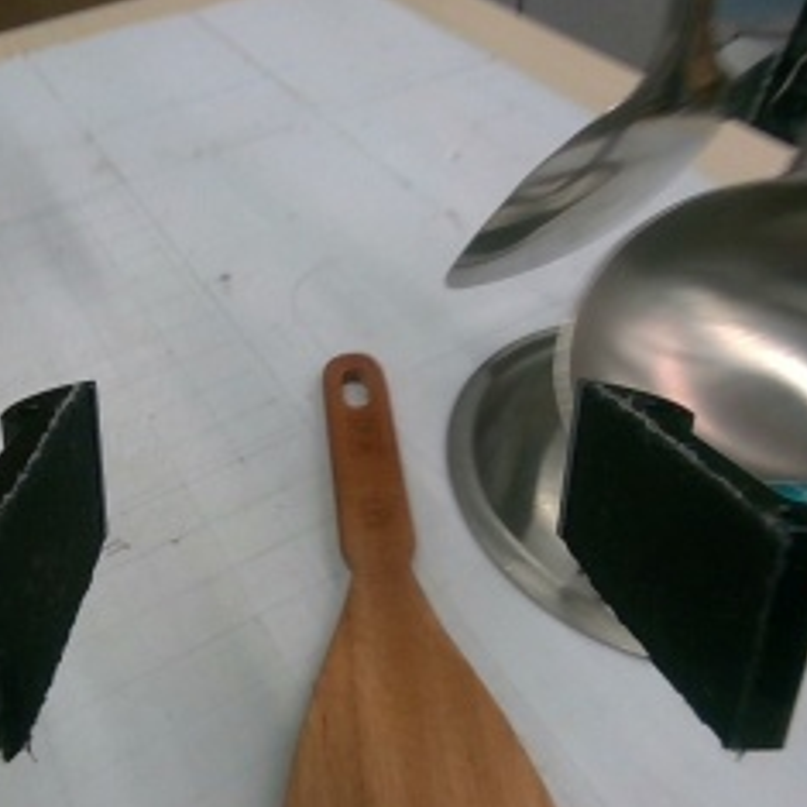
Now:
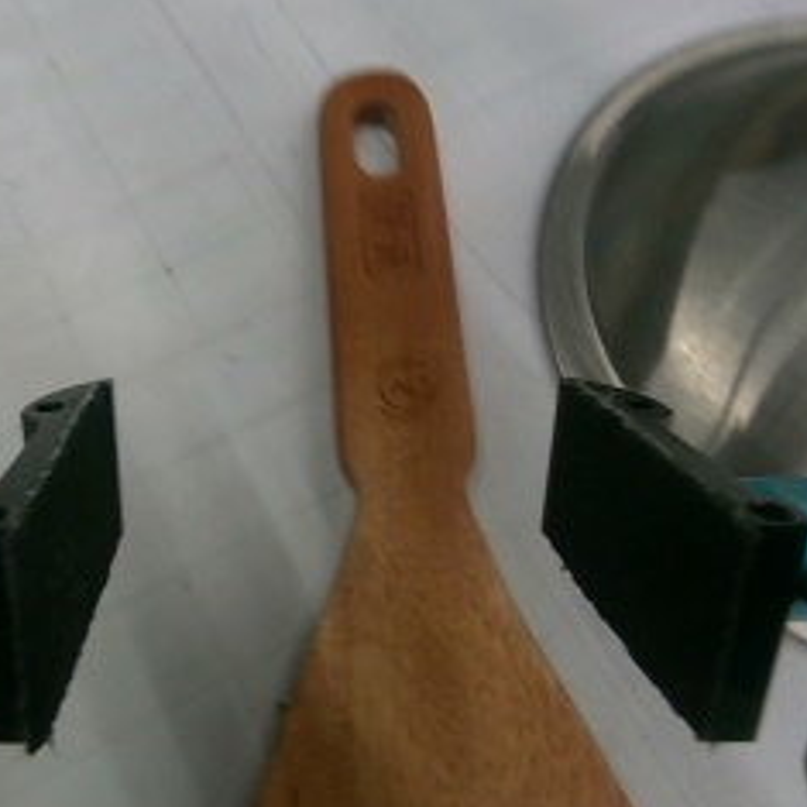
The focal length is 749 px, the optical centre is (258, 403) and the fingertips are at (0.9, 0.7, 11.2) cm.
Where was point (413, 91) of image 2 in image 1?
[374, 363]
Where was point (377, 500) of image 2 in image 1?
[363, 569]
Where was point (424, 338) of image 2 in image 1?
[384, 488]
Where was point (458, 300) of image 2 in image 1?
[402, 471]
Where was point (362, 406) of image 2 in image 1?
[352, 522]
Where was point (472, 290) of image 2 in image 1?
[410, 466]
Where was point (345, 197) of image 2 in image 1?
[339, 418]
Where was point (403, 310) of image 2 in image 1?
[372, 474]
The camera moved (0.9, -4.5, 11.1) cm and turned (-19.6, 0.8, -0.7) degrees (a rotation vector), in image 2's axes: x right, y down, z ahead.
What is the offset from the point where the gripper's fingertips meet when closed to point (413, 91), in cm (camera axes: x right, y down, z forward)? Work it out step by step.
Same point in image 1: (374, 363)
Lens distortion: small
Without the rotation = (374, 363) rotated by (19.6, -0.8, 0.7) degrees = (374, 92)
Shift in x = 374 - 413 = -39 px
Pixels from centre = 374 - 258 = 116 px
Depth = (focal length · move right - pixels from centre · move ahead) / shift = (749 · 0.9 - 116 · 11.1) / (-39) = (674.1 - 1287.6) / (-39) = -613.5 / (-39) = 15.7 cm
Right of the camera = (x - centre x) · depth / focal length = (413 - 258) · 15.7 / 749 = 3.2 cm
Down from the camera = (y - centre y) · depth / focal length = (91 - 403) · 15.7 / 749 = -6.5 cm
Offset = (right, down, depth) - fingertips = (3.2, -6.5, 15.7) - (0.9, 0.7, 11.2) = (2.3, -7.2, 4.5) cm
Would the fingertips close on that exact spot? no
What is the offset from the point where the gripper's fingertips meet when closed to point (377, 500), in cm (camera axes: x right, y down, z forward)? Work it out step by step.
Same point in image 1: (363, 569)
Lens distortion: small
Without the rotation = (363, 569) rotated by (19.6, -0.8, 0.7) degrees = (350, 311)
Shift in y = 311 - 500 = -189 px
Pixels from centre = 311 - 403 = -92 px
Depth = (focal length · move down - pixels from centre · move ahead) / shift = (749 · (-4.5) - (-92) · 11.1) / (-189) = (-3370.5 - (-1021.2)) / (-189) = -2349.3 / (-189) = 12.4 cm
Right of the camera = (x - centre x) · depth / focal length = (377 - 258) · 12.4 / 749 = 2.0 cm
Down from the camera = (y - centre y) · depth / focal length = (500 - 403) · 12.4 / 749 = 1.6 cm
Offset = (right, down, depth) - fingertips = (2.0, 1.6, 12.4) - (0.9, 0.7, 11.2) = (1.1, 0.9, 1.2) cm
Would the fingertips close on that exact spot? maybe
